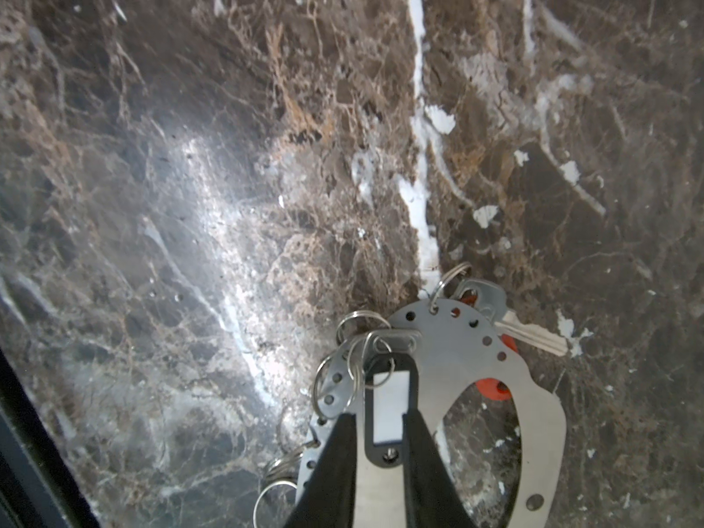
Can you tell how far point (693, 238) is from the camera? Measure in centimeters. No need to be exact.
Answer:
12 cm
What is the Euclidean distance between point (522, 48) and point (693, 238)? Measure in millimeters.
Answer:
113 mm
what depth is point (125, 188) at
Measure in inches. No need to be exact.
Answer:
4 in
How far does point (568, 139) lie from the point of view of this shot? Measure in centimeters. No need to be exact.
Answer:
11 cm
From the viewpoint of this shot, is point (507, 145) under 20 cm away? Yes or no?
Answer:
Yes
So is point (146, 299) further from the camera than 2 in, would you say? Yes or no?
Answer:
Yes
